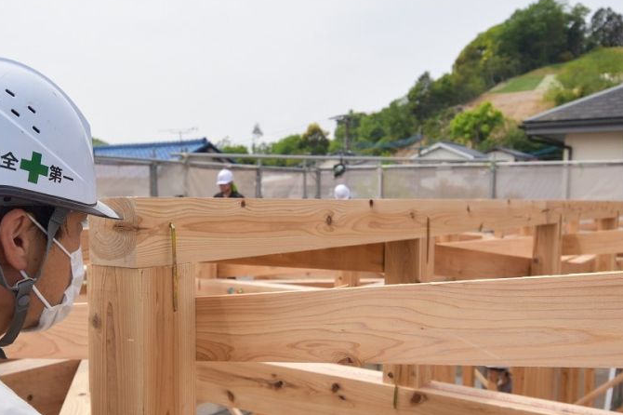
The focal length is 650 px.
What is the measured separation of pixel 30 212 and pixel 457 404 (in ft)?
5.11

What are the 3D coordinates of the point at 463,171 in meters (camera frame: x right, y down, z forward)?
(4.24, -0.97, 18.81)

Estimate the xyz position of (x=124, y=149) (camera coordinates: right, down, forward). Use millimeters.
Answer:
(-7827, -2407, 26878)

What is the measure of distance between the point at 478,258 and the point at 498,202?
3.16ft

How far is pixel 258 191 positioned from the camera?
1577 centimetres

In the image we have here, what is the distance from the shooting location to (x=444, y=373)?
4923mm

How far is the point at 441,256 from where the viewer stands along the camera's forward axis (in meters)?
4.12

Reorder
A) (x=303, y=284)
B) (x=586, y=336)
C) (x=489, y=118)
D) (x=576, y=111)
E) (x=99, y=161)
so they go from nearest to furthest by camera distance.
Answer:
(x=586, y=336) → (x=303, y=284) → (x=99, y=161) → (x=576, y=111) → (x=489, y=118)

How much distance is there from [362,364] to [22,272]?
822 mm

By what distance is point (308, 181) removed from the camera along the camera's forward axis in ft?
62.5

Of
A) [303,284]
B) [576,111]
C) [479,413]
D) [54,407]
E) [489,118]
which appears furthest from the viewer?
[489,118]

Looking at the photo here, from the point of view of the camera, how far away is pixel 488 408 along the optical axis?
2146mm

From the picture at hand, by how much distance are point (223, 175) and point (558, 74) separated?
237 ft

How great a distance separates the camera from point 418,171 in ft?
62.8

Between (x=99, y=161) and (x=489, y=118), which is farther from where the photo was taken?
(x=489, y=118)

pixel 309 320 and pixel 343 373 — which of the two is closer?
pixel 309 320

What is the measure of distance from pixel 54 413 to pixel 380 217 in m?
1.68

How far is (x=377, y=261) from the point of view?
2.84m

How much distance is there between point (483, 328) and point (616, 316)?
0.26m

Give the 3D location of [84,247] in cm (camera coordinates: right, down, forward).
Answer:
(-134, 23, 374)

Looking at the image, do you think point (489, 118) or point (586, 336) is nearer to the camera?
point (586, 336)

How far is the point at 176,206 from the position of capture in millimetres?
1496

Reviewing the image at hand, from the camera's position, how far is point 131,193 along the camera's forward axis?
11.4 m
